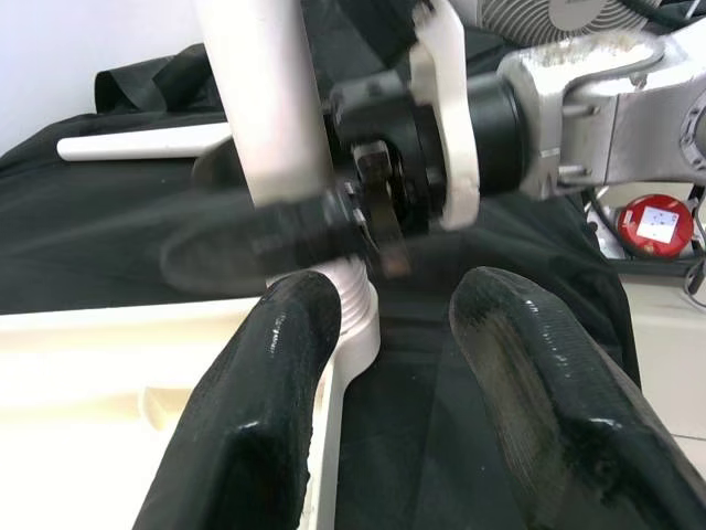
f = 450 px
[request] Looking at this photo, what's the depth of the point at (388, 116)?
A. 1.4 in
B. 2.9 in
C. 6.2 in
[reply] C.
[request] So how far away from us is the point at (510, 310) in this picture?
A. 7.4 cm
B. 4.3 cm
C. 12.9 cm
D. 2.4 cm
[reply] A.
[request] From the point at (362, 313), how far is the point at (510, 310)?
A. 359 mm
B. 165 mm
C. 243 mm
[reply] B.
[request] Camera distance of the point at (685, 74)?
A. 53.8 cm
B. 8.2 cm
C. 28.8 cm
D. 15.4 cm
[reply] D.
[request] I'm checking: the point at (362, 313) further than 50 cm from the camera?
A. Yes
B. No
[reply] B.
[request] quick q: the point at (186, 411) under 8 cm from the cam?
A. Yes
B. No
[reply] A.
